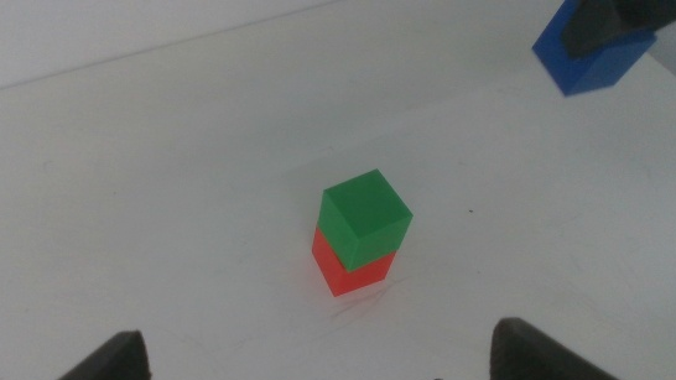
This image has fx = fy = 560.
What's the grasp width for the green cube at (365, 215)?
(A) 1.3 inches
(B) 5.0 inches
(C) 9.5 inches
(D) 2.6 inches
(D)

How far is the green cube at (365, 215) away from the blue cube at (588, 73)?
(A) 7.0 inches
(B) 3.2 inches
(A)

